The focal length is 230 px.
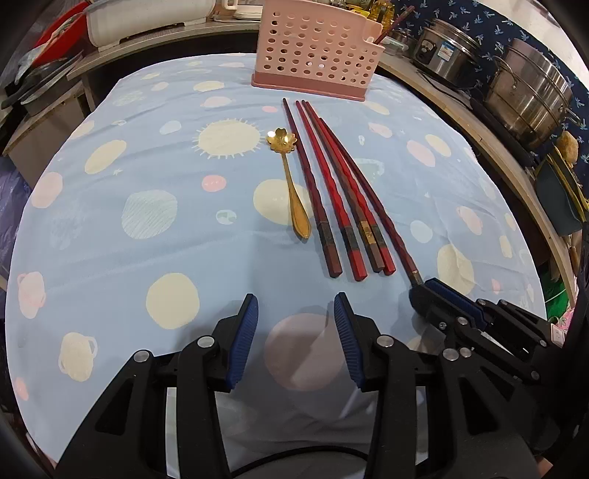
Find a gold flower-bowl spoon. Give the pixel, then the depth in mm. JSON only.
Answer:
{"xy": [290, 184], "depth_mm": 180}

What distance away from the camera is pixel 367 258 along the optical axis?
15.7 centimetres

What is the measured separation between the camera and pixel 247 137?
7.99 inches

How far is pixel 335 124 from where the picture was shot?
0.805 feet

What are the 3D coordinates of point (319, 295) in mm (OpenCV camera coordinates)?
(15, 35, 137)

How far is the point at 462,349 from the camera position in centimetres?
6.4

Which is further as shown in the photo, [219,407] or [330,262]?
[330,262]

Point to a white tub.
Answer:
[147, 22]

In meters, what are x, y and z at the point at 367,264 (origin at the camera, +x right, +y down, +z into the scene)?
(0.052, 0.018, 0.155)

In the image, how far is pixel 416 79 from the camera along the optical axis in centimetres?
44.6

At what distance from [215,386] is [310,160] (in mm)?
190

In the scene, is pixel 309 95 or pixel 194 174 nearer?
pixel 194 174

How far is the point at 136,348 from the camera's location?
0.320 feet

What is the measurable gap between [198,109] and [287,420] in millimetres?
304

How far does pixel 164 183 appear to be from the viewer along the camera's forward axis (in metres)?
0.158

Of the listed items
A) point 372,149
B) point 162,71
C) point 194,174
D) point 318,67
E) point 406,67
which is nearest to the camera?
point 194,174

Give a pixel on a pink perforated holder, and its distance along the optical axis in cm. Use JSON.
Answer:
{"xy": [313, 55], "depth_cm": 23.9}

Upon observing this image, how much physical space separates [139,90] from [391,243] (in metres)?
0.412

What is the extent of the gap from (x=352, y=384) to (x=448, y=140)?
16.58 inches

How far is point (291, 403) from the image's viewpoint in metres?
0.101
